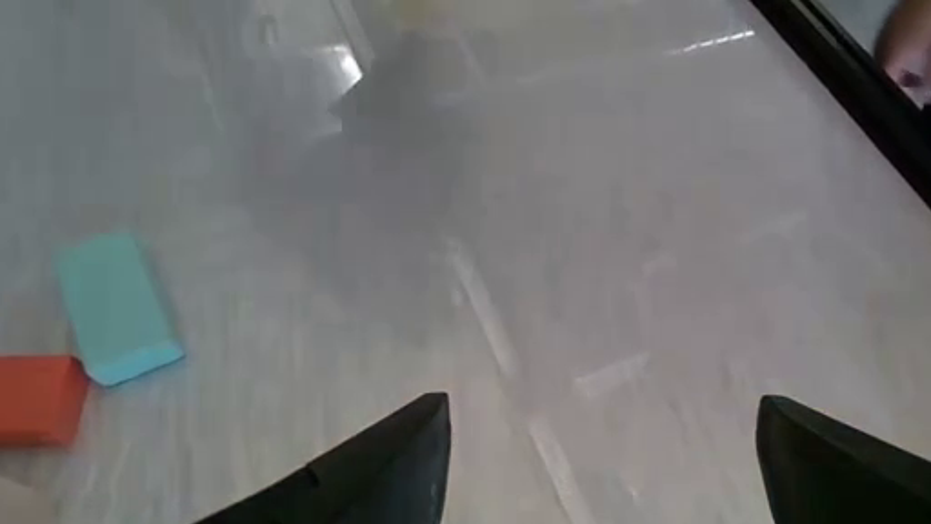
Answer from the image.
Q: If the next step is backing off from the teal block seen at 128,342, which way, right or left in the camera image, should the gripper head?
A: Right
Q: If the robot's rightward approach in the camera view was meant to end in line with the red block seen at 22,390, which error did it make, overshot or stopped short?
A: Overshot
